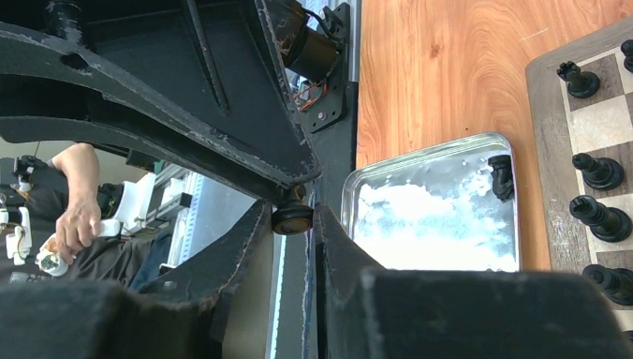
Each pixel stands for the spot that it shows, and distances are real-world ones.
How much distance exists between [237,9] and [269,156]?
6.0 cm

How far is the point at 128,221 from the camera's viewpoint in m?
1.05

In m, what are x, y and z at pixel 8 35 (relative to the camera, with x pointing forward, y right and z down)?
(0.108, -0.086, -0.040)

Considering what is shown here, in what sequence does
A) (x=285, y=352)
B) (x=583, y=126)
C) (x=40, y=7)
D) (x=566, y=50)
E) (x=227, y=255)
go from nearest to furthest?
(x=227, y=255) < (x=40, y=7) < (x=583, y=126) < (x=566, y=50) < (x=285, y=352)

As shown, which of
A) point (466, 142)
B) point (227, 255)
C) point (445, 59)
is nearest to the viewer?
point (227, 255)

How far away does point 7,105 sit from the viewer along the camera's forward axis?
0.472 ft

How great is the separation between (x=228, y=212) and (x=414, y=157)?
409 millimetres

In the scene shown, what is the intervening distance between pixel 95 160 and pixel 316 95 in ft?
2.35

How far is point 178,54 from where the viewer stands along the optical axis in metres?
0.14

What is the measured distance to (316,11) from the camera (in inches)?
26.02

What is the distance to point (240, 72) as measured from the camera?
0.14 m

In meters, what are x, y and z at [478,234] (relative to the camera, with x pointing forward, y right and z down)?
(0.315, 0.125, 0.042)

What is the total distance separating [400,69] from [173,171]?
2.386ft

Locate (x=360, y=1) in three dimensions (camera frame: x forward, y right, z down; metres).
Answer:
(0.570, 0.064, -0.258)

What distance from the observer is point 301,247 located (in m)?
0.50

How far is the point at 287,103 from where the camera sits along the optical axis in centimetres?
13.9

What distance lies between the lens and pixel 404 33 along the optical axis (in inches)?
18.23

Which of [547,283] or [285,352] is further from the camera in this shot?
[285,352]

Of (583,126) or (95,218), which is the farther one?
(95,218)

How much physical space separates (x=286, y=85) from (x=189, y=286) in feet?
0.28

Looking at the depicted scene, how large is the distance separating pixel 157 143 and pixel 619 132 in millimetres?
255

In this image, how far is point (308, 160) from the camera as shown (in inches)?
5.26

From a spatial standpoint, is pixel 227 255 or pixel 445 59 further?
pixel 445 59
